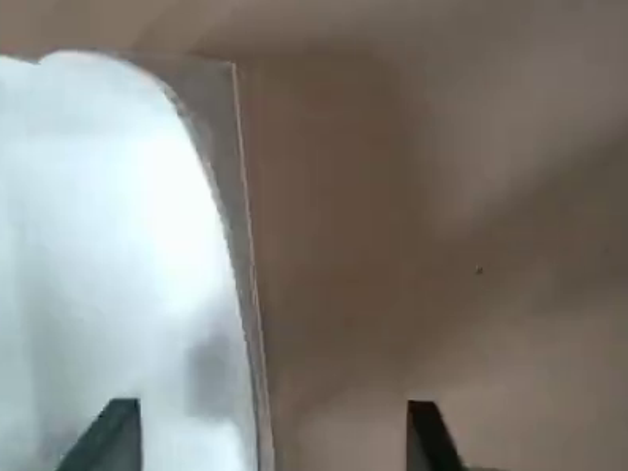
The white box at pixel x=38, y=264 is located 7.5 cm from the end effector's fingertips.
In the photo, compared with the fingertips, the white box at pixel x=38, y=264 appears higher.
